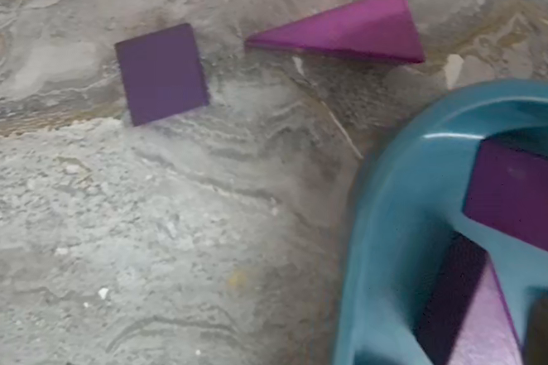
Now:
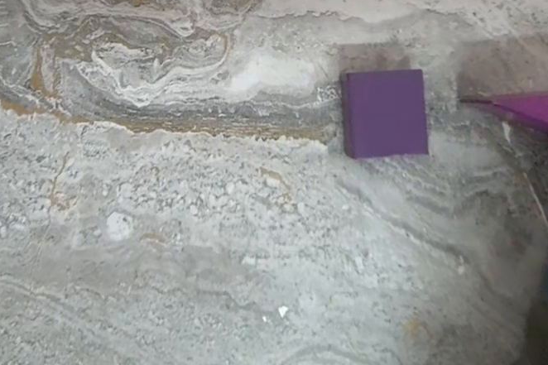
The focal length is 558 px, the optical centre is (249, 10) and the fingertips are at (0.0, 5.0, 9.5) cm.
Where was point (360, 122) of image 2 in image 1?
[134, 88]
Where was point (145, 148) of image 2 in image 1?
out of view
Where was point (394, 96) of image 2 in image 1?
[165, 56]
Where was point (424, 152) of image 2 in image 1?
[209, 104]
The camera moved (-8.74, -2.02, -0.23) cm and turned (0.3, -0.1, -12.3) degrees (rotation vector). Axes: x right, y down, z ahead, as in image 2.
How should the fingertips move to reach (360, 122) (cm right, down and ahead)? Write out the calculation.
In image 1: (134, 88)
Lens distortion: small
Without the rotation = (134, 88) rotated by (-0.3, 0.1, 12.3) degrees = (121, 65)
Shift in x = 121 - 360 = -239 px
Pixels from centre = 121 - 249 = -128 px
Depth = (focal length * move right - pixels from centre * move ahead) / shift = (558 * (-8.74) - (-128) * (-0.23)) / (-239) = (-4876.92 - 29.44) / (-239) = -4906.36 / (-239) = 20.5 cm
Right of the camera ~ 4.1 cm
Down from the camera ~ 3.8 cm
From the fingertips = (right, down, depth) - fingertips = (4.1, 3.8, 20.5) - (0.0, 5.0, 9.5) = (4.1, -1.2, 11.0) cm
Would the fingertips close on that exact spot? no
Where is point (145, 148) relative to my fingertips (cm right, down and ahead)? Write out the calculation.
In image 1: out of view, so can't triangulate
Estimated depth ~ 21.6 cm
Right of the camera ~ -4.0 cm
Down from the camera ~ 5.0 cm
From the fingertips = (right, down, depth) - fingertips = (-4.0, 5.0, 21.6) - (0.0, 5.0, 9.5) = (-4.0, 0.0, 12.1) cm
Would the fingertips close on that exact spot? no
